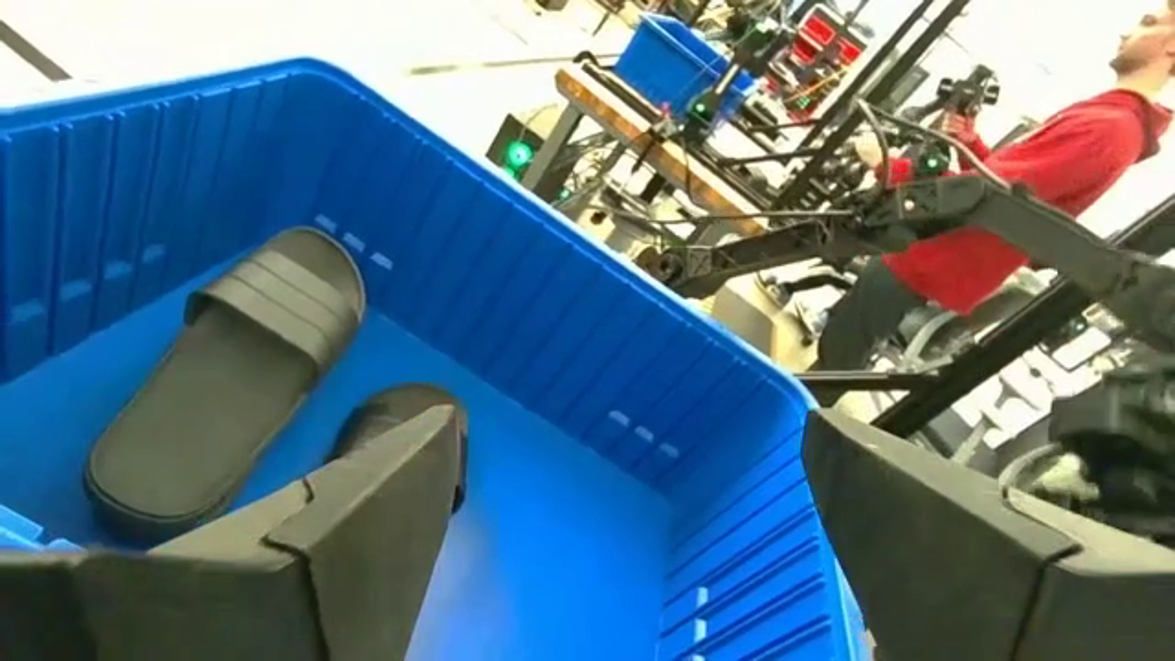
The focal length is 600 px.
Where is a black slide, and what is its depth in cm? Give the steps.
Location: (276, 318)
Edge pixels: (113, 530), (330, 239)
Size in pixels = sqrt((330 - 113)^2 + (530 - 239)^2) = 363 px
True size ≈ 23.5 cm
Depth = focal length * true size / size in pixels = 600 * 23.5 / 363 = 38.8 cm
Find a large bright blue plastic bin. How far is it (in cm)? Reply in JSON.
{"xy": [637, 549], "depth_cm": 56.5}
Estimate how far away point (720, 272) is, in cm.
79.1
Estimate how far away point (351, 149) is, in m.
0.53
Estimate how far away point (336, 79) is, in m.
0.50
